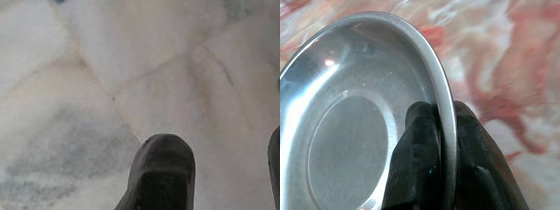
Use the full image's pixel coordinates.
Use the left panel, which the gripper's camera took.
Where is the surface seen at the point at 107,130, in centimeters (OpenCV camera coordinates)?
(-5.5, 4.6, 70.8)

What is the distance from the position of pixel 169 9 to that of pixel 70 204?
0.403 metres

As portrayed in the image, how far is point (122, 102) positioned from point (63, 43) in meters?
0.162

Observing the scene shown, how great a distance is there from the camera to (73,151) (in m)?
0.703

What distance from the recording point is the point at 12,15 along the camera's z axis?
80.0 cm

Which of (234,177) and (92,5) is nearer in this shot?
(234,177)

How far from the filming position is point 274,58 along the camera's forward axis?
72.1 cm

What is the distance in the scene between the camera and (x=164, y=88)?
72.1cm

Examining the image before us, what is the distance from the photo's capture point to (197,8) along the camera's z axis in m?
0.770

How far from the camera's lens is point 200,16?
2.506ft

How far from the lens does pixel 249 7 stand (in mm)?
764

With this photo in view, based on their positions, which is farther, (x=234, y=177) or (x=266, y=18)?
(x=266, y=18)

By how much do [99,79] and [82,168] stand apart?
16.4cm

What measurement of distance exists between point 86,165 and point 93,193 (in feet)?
0.160

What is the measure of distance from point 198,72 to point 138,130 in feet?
0.506

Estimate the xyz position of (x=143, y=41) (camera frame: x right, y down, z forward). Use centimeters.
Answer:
(0.9, -11.8, 75.6)

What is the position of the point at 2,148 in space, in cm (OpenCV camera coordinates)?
(-23.1, 7.6, 72.0)

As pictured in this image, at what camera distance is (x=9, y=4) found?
809 millimetres

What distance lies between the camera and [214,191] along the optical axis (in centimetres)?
65.3

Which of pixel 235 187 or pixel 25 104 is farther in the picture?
pixel 25 104

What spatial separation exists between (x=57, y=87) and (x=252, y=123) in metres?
0.355
